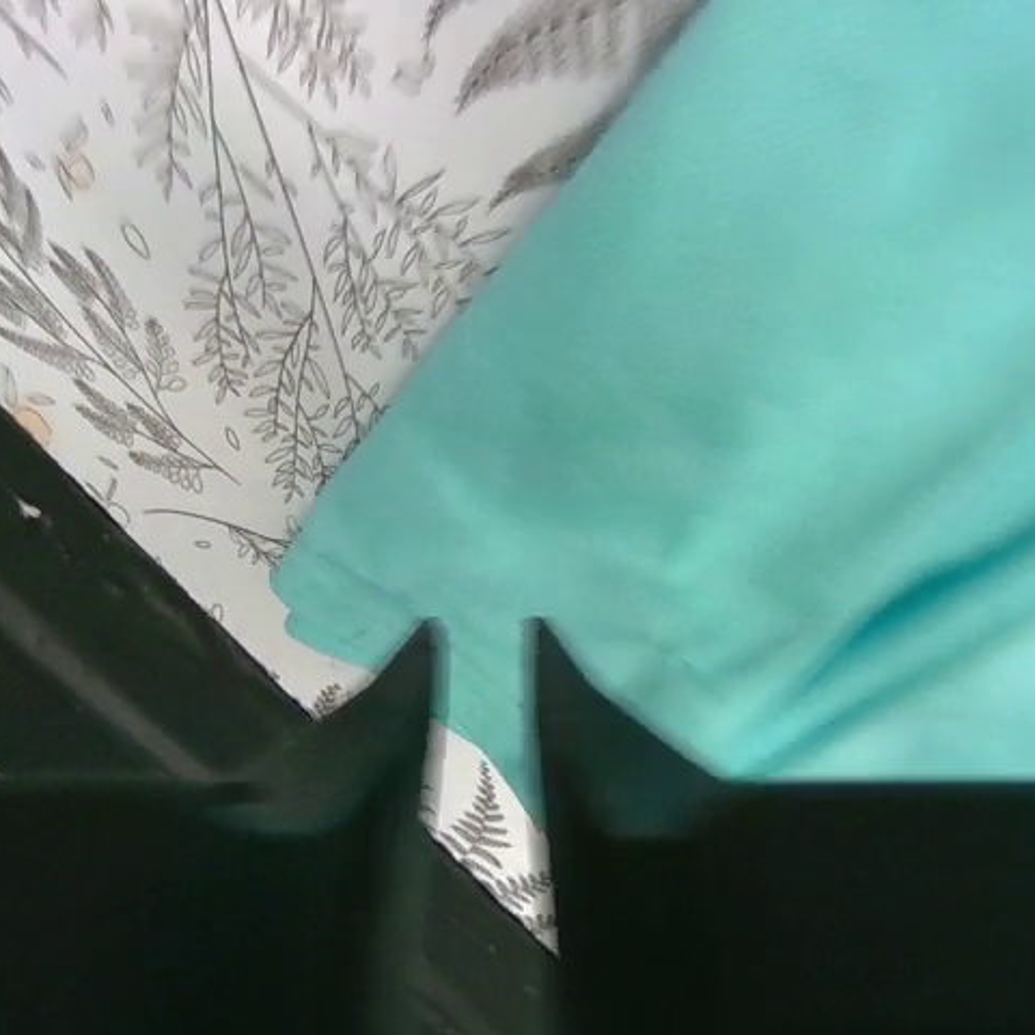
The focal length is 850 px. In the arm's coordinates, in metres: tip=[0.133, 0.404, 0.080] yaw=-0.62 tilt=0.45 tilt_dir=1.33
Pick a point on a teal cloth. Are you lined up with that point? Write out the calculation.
Teal cloth: at (803, 415)
Where the gripper would land: (521, 526)
Offset right in the image ≈ 0.054 m
Offset up in the image ≈ 0.031 m
Image right, in the arm's axes = (cos(yaw), sin(yaw)) = (cos(-0.62), sin(-0.62)) = (0.814, -0.581)
Image up, in the arm's axes = (-sin(yaw), cos(yaw)) = (0.581, 0.814)
Move = offset right × image right + offset up × image up = 0.054 × (0.814, -0.581) + 0.031 × (0.581, 0.814) = (0.062, -0.006) m
Goal = tip + move = (0.133, 0.404) + (0.062, -0.006) = (0.195, 0.398) m
Length of the move = √(0.062² + (-0.006)²) = 0.062 m
Lined up (within 0.02 m)? 0.062 ≥ 0.02, so no
